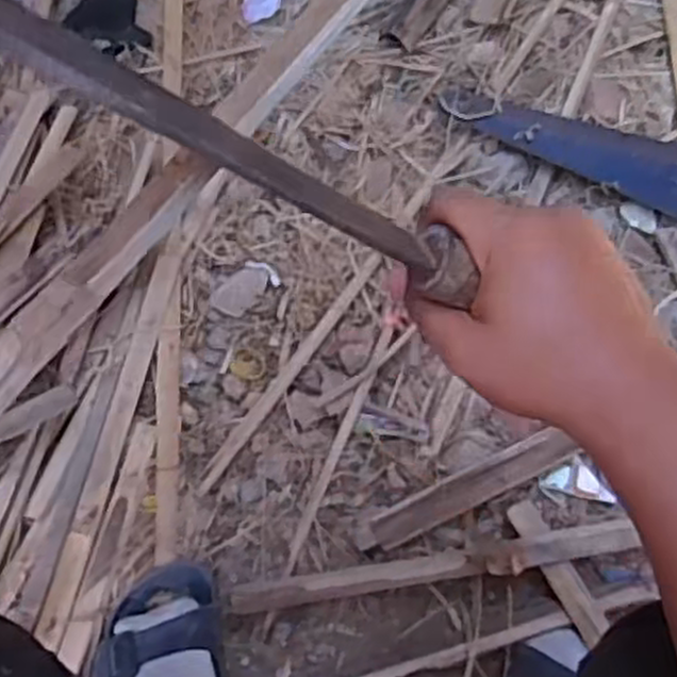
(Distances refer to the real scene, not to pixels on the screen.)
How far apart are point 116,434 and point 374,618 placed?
0.31 metres

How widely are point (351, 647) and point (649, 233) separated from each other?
0.52 meters

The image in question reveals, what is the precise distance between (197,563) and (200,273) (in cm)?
30.1

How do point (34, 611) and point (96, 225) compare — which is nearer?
point (34, 611)

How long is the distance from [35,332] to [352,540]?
0.37 meters

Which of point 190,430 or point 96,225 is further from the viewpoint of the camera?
point 96,225

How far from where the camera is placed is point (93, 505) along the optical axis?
2.644 ft

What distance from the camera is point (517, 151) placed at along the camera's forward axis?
912 millimetres

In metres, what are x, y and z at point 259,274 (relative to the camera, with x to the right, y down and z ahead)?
(-0.085, -0.070, 0.887)

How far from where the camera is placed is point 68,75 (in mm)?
265

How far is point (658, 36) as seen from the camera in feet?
3.14

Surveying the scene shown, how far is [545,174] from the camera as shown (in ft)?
2.96

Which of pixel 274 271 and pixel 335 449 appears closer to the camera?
pixel 335 449

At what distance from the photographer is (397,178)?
932 millimetres

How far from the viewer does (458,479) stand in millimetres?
781

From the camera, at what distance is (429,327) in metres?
0.36

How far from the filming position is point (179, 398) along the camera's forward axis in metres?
0.84

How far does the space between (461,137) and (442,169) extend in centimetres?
4.6

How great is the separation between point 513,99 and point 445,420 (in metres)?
0.41

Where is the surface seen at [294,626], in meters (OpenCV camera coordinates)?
(-0.040, 0.267, 0.777)

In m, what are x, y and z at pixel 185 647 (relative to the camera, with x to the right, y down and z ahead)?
(-0.133, 0.270, 0.737)
